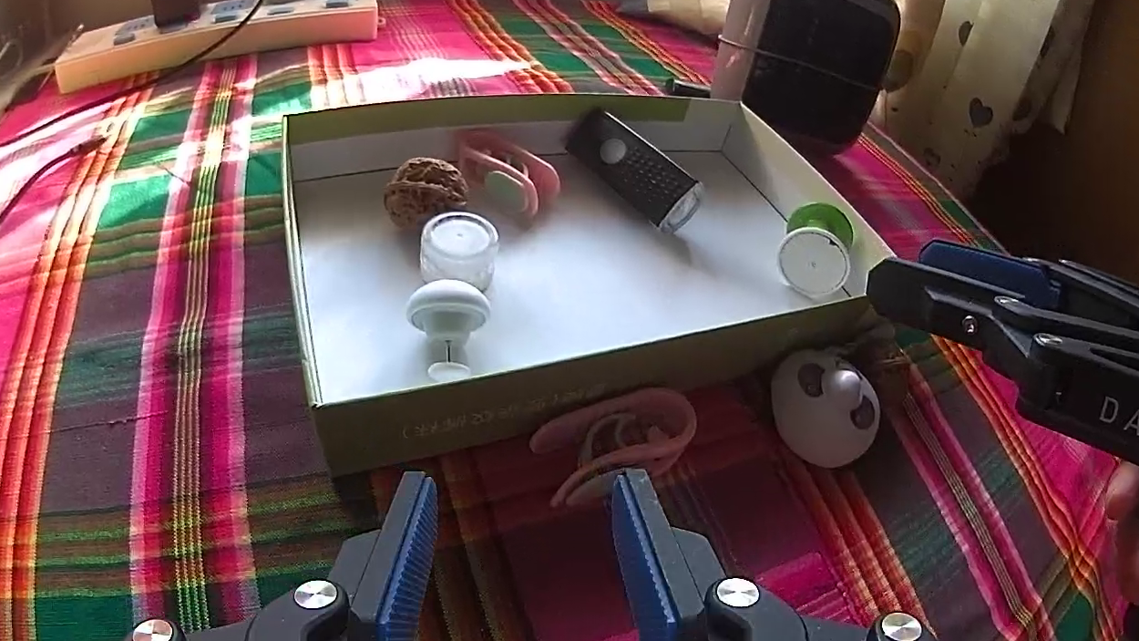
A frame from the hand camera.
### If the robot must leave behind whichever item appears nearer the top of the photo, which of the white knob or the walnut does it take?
the white knob

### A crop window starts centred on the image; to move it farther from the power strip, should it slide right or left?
right

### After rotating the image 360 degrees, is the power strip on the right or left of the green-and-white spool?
left

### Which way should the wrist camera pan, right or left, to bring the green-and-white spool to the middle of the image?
right

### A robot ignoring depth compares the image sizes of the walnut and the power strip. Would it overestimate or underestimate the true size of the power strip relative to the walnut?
underestimate

